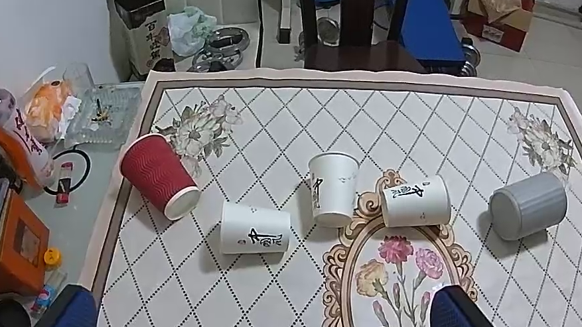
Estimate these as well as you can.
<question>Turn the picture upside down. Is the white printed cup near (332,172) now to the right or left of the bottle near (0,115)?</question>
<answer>left</answer>
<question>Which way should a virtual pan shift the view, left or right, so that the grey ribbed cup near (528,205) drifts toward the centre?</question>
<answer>right</answer>
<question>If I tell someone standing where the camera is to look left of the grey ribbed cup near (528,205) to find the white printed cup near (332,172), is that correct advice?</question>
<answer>yes</answer>
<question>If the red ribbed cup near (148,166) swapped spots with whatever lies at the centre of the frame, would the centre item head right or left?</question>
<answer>left</answer>
